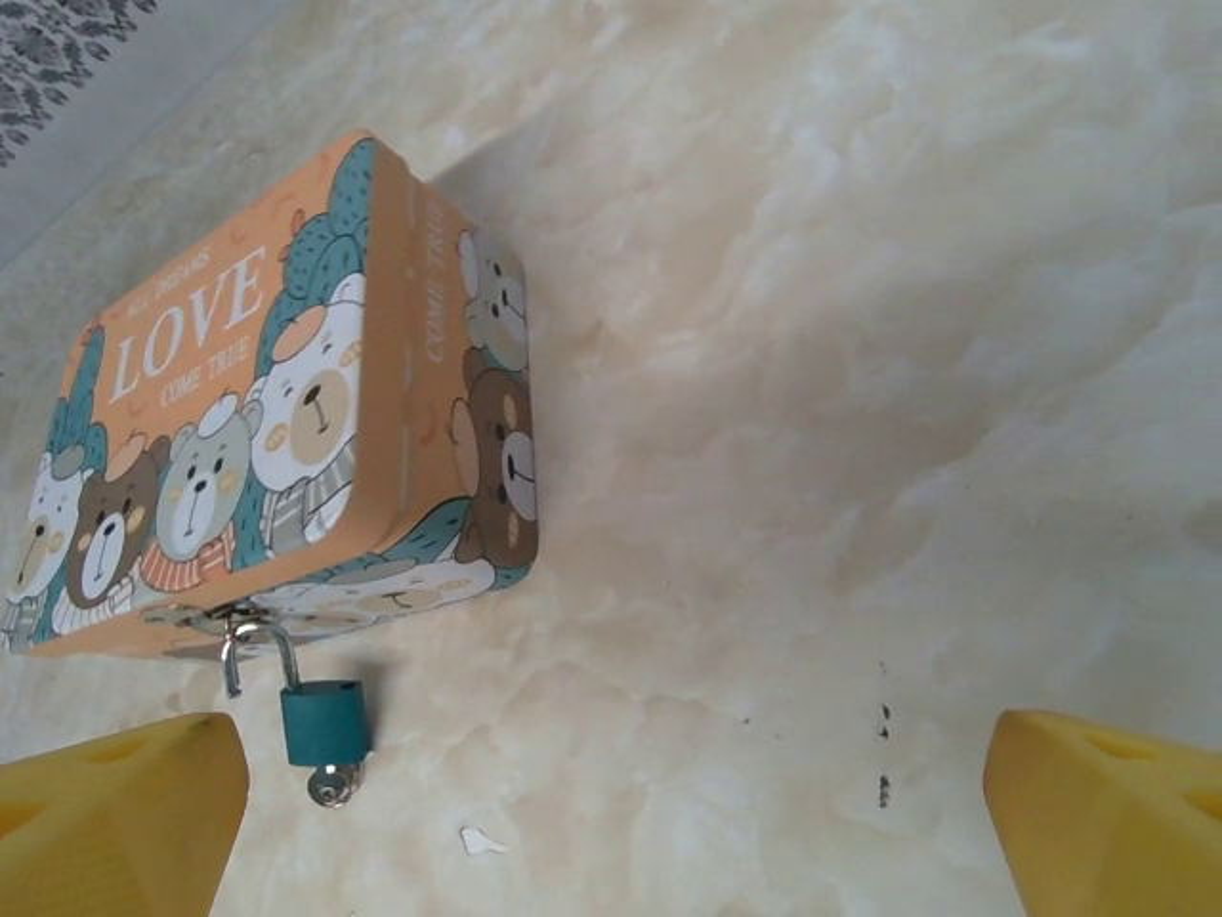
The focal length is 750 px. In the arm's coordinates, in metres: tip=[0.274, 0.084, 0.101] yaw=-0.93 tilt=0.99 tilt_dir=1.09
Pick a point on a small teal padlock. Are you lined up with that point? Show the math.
Small teal padlock: pixel (325, 717)
Going straight down, the gripper lands at: (844, 763)
Error right in the image ≈ -0.152 m
Error up in the image ≈ 0.016 m
Image right, in the arm's axes = (cos(yaw), sin(yaw)) = (cos(-0.93), sin(-0.93)) = (0.598, -0.802)
Image up, in the arm's axes = (-sin(yaw), cos(yaw)) = (0.802, 0.598)
Move = error right × image right + error up × image up = -0.152 × (0.598, -0.802) + 0.016 × (0.802, 0.598) = (-0.078, 0.131) m
Goal = tip + move = (0.274, 0.084) + (-0.078, 0.131) = (0.196, 0.215) m
Length of the move = √((-0.078)² + 0.131²) = 0.152 m
Lined up (within 0.02 m)? 0.152 ≥ 0.02, so no
